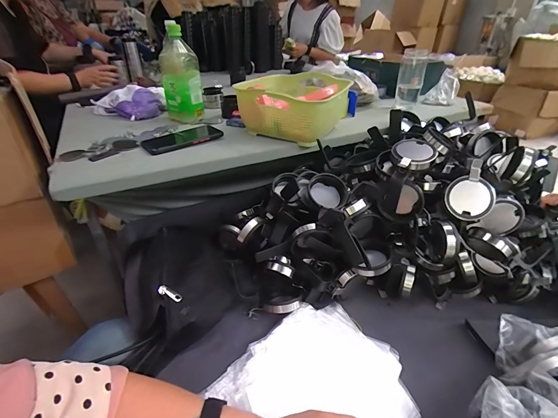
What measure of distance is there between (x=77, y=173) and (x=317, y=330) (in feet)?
1.641

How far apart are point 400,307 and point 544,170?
0.354 m

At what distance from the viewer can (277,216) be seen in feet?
1.735

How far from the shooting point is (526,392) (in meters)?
0.343

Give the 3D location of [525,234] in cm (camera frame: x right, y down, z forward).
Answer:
(42.4, 4.4, 51.9)

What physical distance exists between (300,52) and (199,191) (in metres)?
1.903

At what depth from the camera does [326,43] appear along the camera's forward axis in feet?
6.877

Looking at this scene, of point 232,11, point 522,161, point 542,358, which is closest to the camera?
point 542,358

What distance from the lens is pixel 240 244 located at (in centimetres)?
60.6

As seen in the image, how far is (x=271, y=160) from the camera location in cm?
65.1

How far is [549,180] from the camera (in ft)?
1.823

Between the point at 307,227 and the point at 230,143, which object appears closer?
the point at 307,227

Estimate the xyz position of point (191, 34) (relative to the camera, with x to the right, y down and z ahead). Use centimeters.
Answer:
(-54.3, -108.8, 187.9)

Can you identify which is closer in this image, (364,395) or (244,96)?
(364,395)

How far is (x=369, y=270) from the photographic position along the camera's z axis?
471 millimetres

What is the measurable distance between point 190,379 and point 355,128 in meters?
0.668

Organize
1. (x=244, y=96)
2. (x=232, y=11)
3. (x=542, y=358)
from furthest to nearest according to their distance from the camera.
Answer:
(x=232, y=11) → (x=244, y=96) → (x=542, y=358)

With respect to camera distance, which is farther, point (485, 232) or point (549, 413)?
point (485, 232)

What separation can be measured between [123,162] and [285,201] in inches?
13.44

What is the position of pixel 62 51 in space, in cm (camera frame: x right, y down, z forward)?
(-98.9, -72.1, 138.4)

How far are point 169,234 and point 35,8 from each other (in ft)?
4.974

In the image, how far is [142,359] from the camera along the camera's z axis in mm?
427

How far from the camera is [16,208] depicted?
55.7 cm
